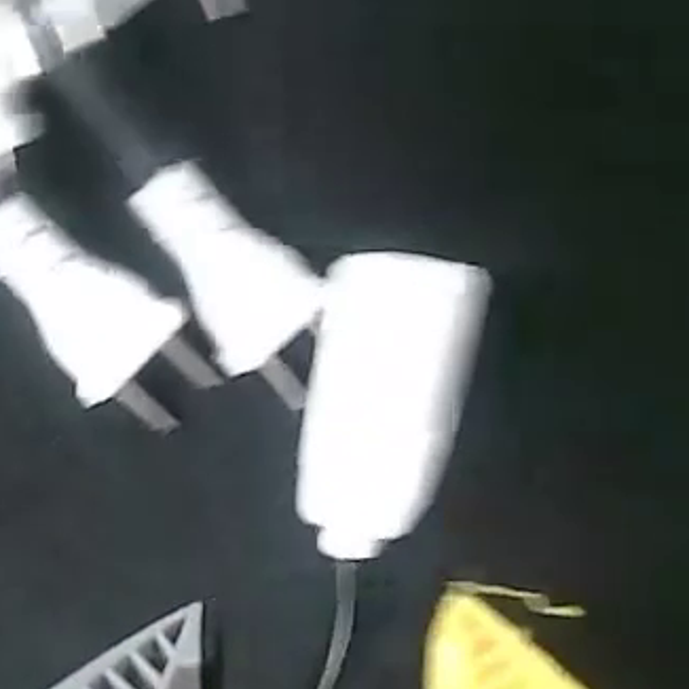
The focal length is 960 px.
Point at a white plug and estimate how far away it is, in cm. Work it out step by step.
Pixel: (402, 318)
Edges: (354, 558), (414, 257)
Size in pixels = √((414 − 354)² + (558 − 257)²) = 307 px
Physical size ≈ 6.0 cm
Distance from the camera = focal length × physical size ÷ size in pixels = 960 × 6.0 ÷ 307 = 18.8 cm
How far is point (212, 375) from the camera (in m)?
0.200
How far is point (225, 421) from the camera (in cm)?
20.1
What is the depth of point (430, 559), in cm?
20.0
